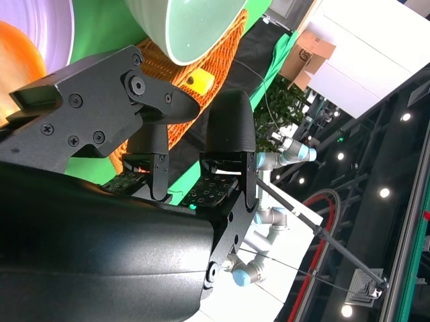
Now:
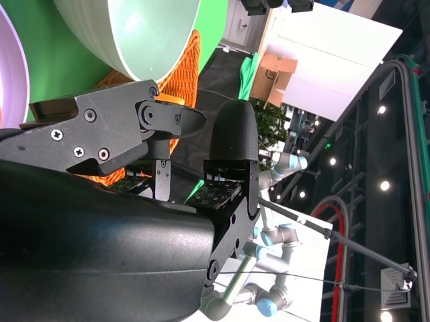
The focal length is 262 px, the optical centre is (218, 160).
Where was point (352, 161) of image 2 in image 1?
[360, 161]
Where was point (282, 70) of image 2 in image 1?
[317, 53]
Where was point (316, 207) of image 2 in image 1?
[311, 196]
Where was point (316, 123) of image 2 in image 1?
[335, 114]
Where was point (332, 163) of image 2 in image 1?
[339, 157]
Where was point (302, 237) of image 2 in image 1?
[290, 224]
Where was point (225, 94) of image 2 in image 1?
[253, 69]
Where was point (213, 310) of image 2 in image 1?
hidden
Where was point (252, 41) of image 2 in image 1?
[294, 14]
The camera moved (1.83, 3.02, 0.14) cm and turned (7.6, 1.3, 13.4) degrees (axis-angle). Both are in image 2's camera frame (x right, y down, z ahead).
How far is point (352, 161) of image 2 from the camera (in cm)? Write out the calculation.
Same point in image 1: (360, 161)
Lens distortion: small
Corrected for the turn = (360, 161) rotated by (-7.6, -1.3, -13.4) degrees = (353, 163)
Shift in y = 163 - 161 = 2 px, too small to triangulate
Depth by eye ~ 446.8 cm
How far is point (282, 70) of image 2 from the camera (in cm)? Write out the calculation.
Same point in image 1: (317, 53)
Lens distortion: small
Corrected for the turn = (317, 53) rotated by (-7.6, -1.3, -13.4) degrees = (284, 74)
Shift in y = 74 - 70 = 4 px, too small to triangulate
Depth by eye ~ 237.4 cm
